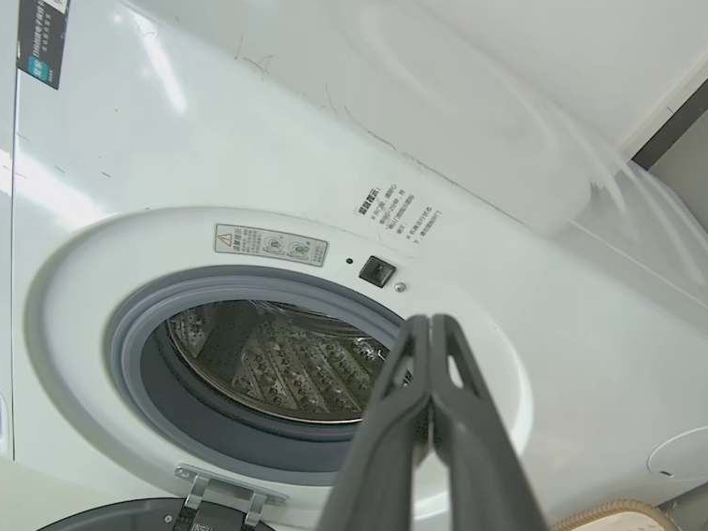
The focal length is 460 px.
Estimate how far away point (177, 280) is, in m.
0.37
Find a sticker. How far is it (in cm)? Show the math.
Location: (238, 240)
Edges: (216, 237), (325, 252)
Size in pixels = √((325 − 216)² + (252 − 237)²) = 110 px
Physical size ≈ 8.0 cm
Distance = focal length × physical size / size in pixels = 460 × 8.0 / 110 = 33.5 cm
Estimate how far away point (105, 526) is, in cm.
50.5
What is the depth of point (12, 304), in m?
0.37
